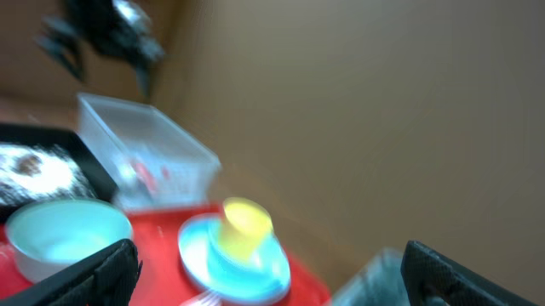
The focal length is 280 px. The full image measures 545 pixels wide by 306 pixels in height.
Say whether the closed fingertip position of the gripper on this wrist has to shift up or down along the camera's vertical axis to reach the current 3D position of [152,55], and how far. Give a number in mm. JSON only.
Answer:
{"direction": "up", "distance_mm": 171}

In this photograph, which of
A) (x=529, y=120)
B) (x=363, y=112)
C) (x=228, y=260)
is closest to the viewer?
(x=228, y=260)

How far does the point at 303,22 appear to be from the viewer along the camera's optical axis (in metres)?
0.740

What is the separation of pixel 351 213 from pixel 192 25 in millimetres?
853

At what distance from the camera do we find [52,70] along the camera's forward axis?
761 mm

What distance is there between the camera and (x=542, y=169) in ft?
1.471

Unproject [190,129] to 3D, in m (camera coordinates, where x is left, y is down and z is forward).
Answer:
(0.295, -0.083, 1.022)

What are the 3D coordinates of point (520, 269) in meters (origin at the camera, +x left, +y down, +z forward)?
(-0.422, 0.199, 0.461)

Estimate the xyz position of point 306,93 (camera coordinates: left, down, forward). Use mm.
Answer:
(-97, -155, 726)

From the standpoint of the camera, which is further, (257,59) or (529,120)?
(257,59)

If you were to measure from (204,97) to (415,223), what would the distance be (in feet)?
2.472

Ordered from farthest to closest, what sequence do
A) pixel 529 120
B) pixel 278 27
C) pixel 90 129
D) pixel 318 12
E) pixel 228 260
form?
pixel 278 27
pixel 318 12
pixel 90 129
pixel 529 120
pixel 228 260

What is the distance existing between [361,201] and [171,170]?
0.416 m

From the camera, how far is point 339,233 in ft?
2.157

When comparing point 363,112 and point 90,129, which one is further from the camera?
point 363,112

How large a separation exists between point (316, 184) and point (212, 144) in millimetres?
413

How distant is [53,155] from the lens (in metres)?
0.527

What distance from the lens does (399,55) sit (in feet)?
1.934

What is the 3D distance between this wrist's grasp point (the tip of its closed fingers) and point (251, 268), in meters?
0.313

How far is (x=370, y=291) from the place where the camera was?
0.406 metres

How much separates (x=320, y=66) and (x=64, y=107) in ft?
2.399

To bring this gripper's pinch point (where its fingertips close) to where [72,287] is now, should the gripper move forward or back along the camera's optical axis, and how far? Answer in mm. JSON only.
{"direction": "back", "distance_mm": 30}

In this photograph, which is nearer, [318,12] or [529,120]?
[529,120]

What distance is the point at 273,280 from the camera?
0.426 m

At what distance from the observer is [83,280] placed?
0.222 ft

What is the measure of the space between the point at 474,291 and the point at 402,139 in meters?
0.570

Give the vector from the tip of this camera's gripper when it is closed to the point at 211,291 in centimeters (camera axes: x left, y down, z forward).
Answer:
(7.6, 14.8, 26.3)
